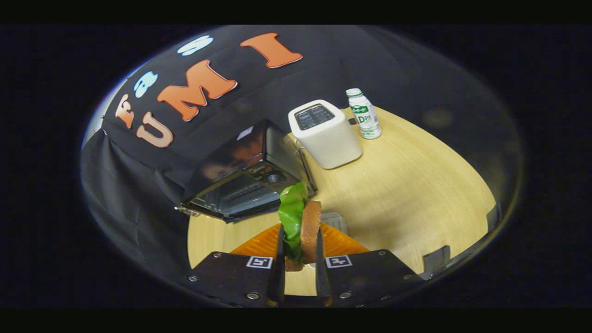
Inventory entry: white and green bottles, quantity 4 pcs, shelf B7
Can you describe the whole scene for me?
A wide, round camera view shows a gripper holding a green and brown item over a light wooden table. A black appliance with a glassy front, a white boxy object and a white and green bottle stand on the table. Behind them is a dark cloth with large colourful letters on it.

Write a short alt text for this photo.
A gripper holds something green and brown above a wooden table with a few objects on it.

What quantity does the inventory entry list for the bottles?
4 pcs

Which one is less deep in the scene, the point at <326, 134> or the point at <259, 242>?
The point at <259, 242>.

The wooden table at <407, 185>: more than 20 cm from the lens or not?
Yes.

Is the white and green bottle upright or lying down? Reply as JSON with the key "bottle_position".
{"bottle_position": "upright"}

